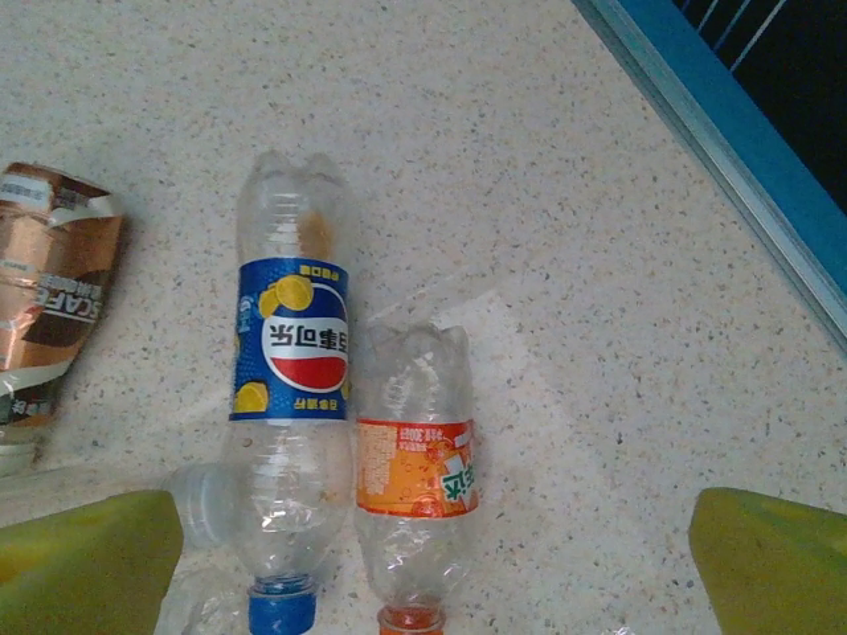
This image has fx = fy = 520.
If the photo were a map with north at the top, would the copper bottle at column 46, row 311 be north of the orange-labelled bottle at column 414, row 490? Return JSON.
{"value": "yes"}
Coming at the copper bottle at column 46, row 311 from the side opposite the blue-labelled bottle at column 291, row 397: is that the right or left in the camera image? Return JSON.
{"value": "left"}
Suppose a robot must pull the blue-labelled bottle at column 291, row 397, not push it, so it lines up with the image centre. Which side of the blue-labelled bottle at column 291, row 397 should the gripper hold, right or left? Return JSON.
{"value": "right"}
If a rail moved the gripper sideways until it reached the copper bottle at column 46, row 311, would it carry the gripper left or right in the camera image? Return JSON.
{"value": "left"}
